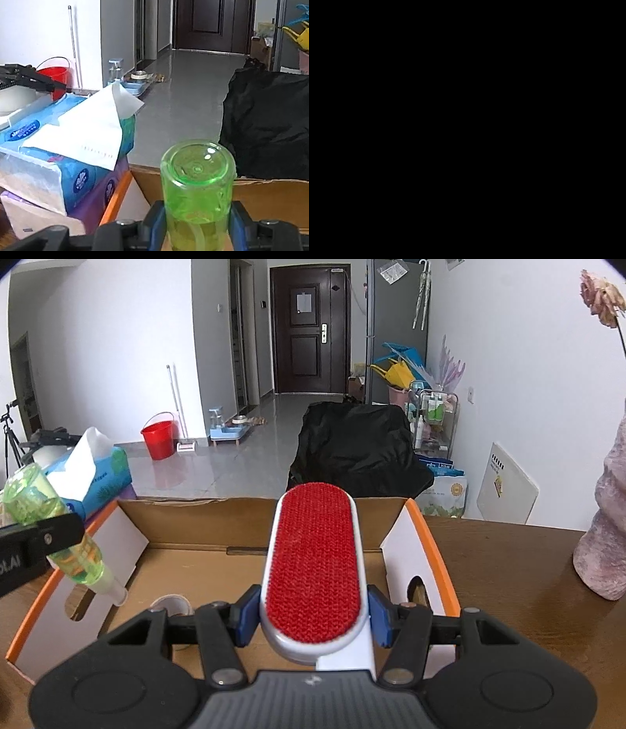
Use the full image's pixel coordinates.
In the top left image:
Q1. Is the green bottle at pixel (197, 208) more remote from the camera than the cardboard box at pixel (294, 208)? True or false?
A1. false

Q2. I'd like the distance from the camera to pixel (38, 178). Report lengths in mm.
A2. 257

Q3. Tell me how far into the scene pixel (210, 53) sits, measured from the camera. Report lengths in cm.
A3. 438.1

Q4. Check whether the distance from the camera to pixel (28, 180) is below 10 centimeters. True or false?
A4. false

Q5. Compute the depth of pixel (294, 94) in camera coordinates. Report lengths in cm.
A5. 125.8

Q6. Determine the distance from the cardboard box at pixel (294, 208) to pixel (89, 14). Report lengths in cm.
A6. 248.7

